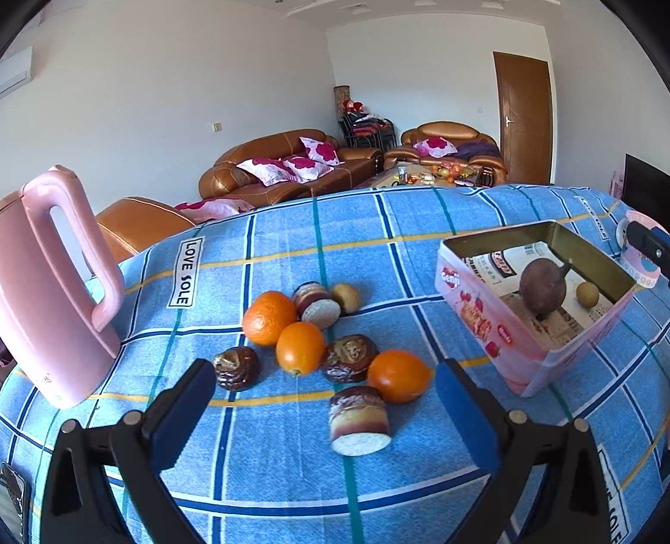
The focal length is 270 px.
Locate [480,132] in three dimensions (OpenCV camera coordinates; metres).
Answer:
(2.061, -1.976, 2.943)

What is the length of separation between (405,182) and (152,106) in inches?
84.60

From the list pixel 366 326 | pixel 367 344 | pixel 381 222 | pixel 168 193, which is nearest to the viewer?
pixel 367 344

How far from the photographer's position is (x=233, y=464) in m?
0.12

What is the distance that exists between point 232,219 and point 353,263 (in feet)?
0.55

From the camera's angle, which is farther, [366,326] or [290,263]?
[290,263]

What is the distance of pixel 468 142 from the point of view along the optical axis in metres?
2.83

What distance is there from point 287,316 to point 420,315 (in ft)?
0.36

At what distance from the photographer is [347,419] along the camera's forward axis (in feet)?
0.40

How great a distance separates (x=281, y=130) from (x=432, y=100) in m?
2.31

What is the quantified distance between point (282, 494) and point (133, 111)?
247.3 cm

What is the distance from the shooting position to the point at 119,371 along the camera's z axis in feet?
0.62

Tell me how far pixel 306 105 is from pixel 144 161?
2417mm

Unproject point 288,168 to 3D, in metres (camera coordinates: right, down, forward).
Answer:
(-0.415, -0.946, 2.245)

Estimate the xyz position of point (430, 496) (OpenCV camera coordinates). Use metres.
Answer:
(0.053, 0.117, 0.095)

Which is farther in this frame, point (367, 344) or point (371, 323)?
point (371, 323)

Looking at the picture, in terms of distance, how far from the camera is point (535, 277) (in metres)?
0.18

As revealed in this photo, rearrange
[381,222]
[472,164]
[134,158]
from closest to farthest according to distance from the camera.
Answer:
[381,222]
[134,158]
[472,164]

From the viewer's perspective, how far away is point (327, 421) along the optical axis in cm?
14.8

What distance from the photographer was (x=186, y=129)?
186.1cm

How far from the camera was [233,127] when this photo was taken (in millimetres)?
2312

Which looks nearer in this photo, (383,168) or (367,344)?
(367,344)

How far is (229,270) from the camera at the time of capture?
0.885ft
